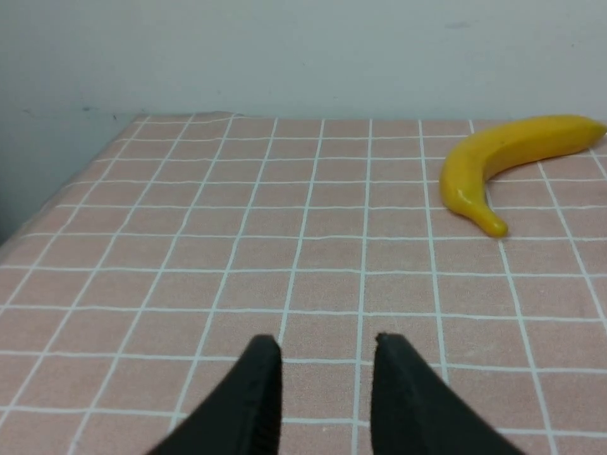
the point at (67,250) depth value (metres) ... 0.411
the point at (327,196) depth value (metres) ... 0.452
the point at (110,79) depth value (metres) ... 0.604
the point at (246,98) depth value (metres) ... 0.594
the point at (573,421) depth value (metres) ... 0.269
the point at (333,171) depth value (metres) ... 0.484
